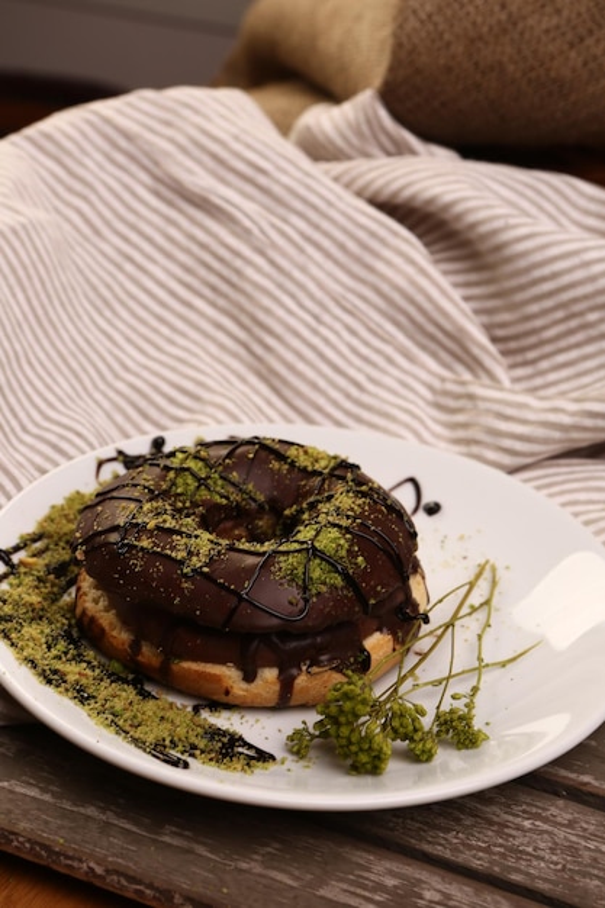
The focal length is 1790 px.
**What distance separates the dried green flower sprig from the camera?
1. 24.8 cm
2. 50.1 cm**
2

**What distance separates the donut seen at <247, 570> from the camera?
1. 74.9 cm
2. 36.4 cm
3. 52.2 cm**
3

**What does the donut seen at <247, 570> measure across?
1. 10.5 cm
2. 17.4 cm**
1

